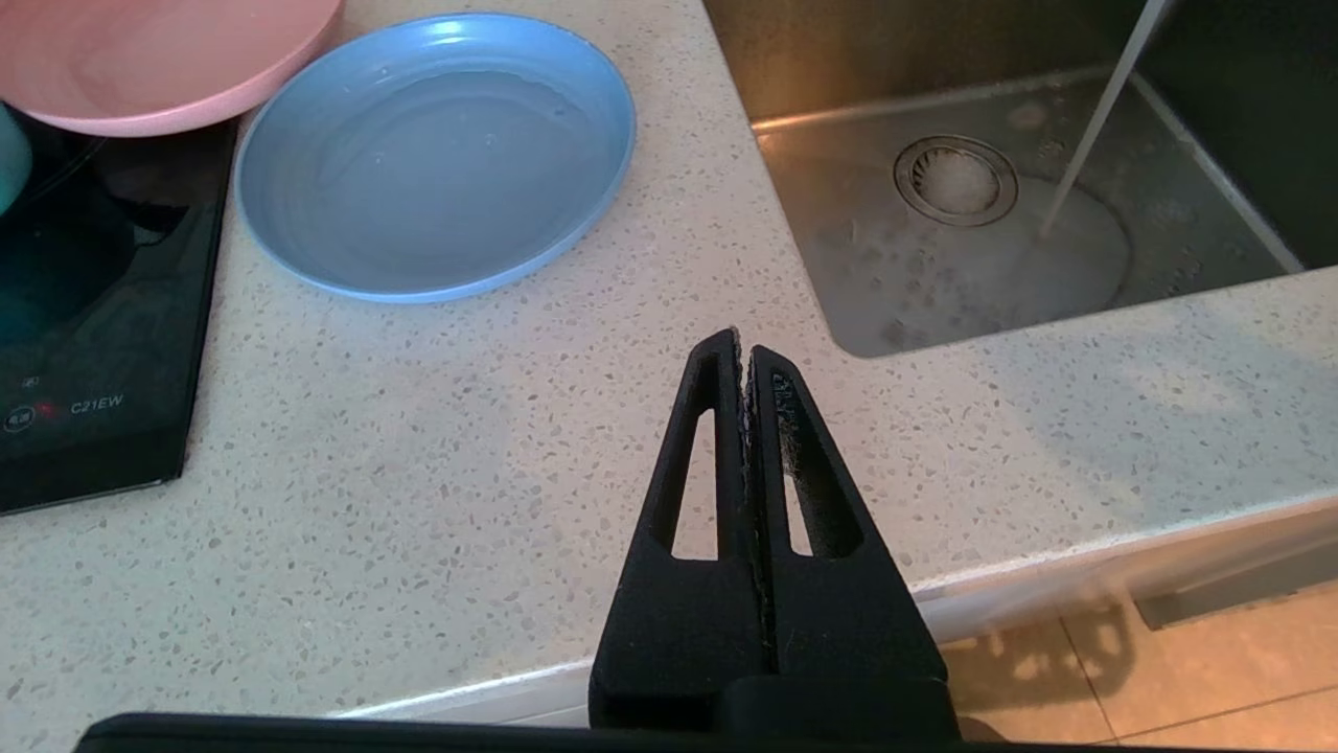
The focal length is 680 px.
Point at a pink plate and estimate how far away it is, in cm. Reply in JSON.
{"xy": [118, 66], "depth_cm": 40.4}
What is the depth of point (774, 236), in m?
0.34
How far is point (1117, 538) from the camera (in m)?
0.26
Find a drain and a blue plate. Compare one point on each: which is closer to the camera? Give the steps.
Drain: pixel (954, 176), depth: about 61.6 cm
Blue plate: pixel (434, 160), depth: about 37.7 cm
Compare the depths: 37.7 < 61.6
Answer: blue plate
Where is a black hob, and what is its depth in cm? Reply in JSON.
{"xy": [109, 223], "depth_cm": 35.8}
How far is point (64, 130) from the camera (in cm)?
38.4
